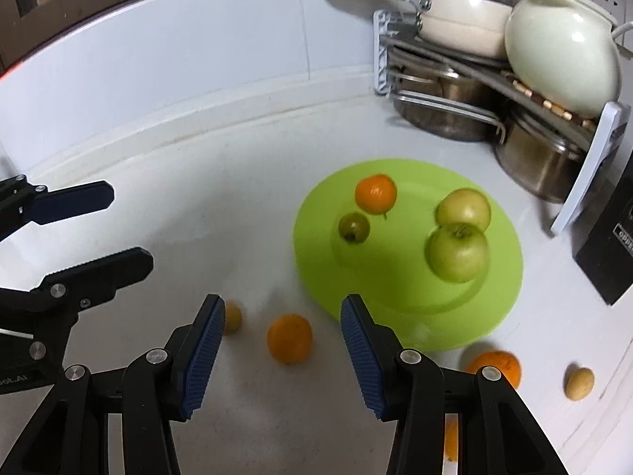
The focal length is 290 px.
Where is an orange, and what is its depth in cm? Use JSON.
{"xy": [290, 335], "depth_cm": 18.2}
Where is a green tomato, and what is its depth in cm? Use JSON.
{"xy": [457, 248], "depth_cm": 18.9}
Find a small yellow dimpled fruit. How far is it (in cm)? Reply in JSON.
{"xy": [232, 325], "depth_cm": 20.6}
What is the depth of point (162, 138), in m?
0.44
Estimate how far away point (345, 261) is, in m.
0.24
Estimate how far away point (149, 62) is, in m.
0.36
